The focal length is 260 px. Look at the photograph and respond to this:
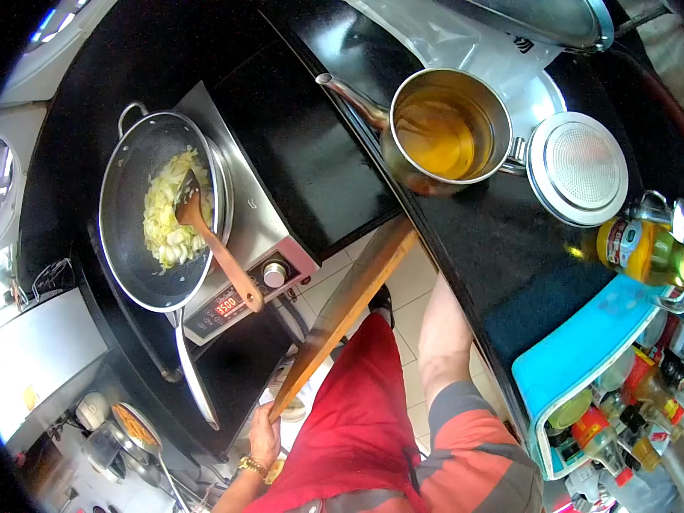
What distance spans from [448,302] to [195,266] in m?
0.437

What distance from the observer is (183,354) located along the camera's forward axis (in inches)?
13.30

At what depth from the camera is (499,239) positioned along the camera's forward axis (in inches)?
12.14

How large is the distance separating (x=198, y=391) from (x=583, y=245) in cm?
66.1

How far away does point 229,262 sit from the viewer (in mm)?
303

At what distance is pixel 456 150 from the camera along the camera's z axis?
0.277 metres

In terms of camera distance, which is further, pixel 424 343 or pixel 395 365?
pixel 395 365

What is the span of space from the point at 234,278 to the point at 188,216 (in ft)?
0.448

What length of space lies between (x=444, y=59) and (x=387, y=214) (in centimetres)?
29.1

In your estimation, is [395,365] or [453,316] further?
[395,365]

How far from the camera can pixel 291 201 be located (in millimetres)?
557

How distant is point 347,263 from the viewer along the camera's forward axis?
1224mm

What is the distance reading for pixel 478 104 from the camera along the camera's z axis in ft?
0.663

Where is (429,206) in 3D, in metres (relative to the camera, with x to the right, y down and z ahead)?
(0.111, -0.064, 0.320)

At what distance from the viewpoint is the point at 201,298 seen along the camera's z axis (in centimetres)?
45.1

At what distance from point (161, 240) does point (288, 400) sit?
397 millimetres

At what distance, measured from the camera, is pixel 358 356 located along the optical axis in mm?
771

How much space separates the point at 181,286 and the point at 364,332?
0.641 m

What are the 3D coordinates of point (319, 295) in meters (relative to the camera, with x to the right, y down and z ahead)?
(-0.111, 0.192, 1.282)

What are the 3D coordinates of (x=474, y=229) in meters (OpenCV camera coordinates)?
(0.172, -0.036, 0.312)
